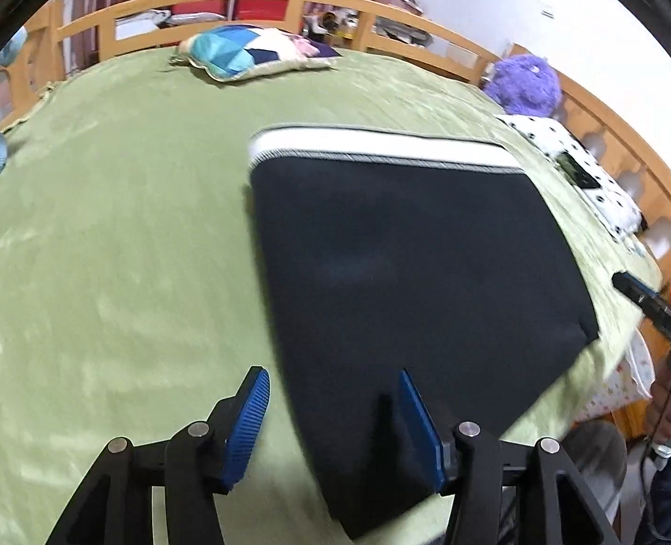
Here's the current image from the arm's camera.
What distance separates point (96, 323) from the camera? 155 mm.
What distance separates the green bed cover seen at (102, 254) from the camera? 190 mm.
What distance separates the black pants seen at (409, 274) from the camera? 186 mm.
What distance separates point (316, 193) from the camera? 201 mm.
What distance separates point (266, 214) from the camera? 195 mm.
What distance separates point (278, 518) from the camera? 118 mm.
